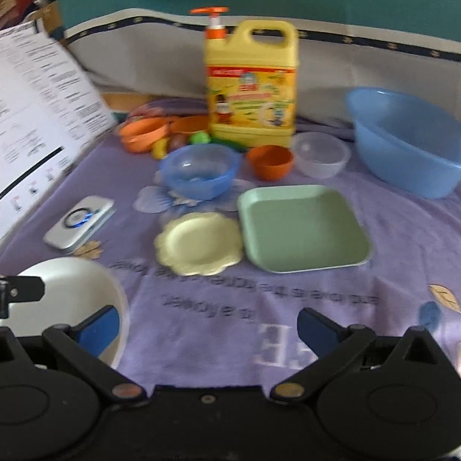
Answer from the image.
the small yellow scalloped plate measured width - 98 millimetres
3D dist the yellow detergent jug located at (251,76) to the green rectangular tray located at (294,227) - 250 millimetres
which farther the yellow detergent jug or the small yellow scalloped plate - The yellow detergent jug
the green rectangular tray distance to camera - 316 millimetres
